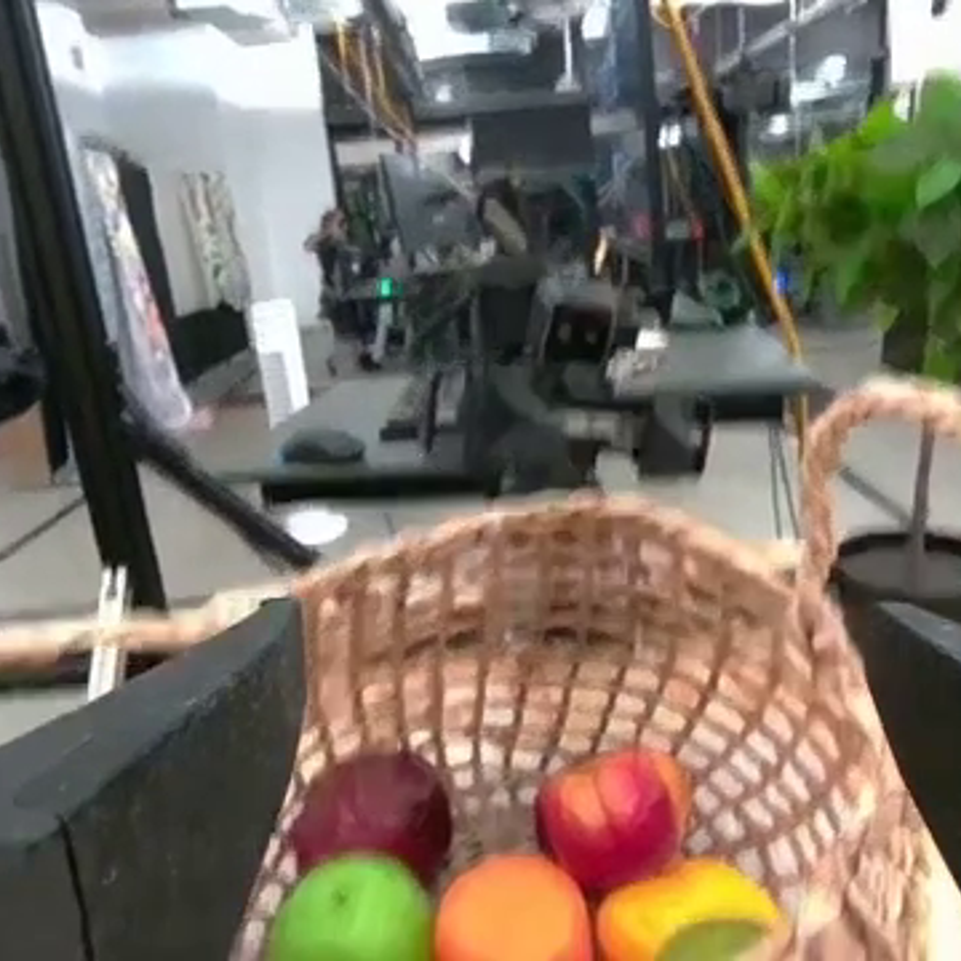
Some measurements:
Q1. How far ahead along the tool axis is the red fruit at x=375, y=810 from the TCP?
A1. Approximately 26.3 centimetres.

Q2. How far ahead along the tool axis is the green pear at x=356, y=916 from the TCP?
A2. Approximately 19.5 centimetres.

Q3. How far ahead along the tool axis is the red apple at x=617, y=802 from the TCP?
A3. Approximately 22.9 centimetres.

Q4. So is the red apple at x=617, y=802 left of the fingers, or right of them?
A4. Right, no doubt.

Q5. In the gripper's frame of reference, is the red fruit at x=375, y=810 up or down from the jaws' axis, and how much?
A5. The gripper's vertical error to the red fruit at x=375, y=810, expressed in its own frame, is 25.9 centimetres down.

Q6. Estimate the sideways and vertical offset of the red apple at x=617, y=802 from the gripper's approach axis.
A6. The sideways and vertical offset from the gripper's axis to the red apple at x=617, y=802 is 3.5 centimetres to the right and 22.4 centimetres down.

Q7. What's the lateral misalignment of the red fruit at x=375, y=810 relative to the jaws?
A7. 8.6 centimetres to the left, approximately.

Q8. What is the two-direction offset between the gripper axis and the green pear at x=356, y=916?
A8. Move 8.4 centimetres to the left and 25.8 centimetres down.

